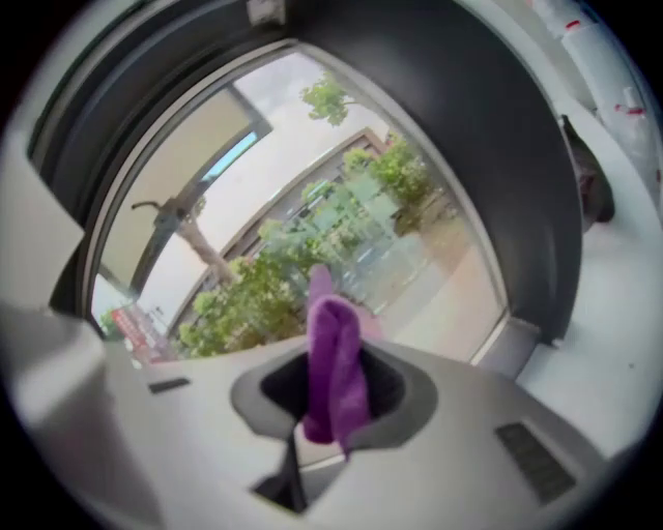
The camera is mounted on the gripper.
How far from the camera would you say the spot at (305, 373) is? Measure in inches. 3.2
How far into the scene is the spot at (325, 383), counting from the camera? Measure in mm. 77
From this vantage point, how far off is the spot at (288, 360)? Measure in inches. 2.8
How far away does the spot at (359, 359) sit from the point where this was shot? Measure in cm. 8.8
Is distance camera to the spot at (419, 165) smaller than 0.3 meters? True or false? true
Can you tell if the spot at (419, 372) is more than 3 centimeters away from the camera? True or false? true
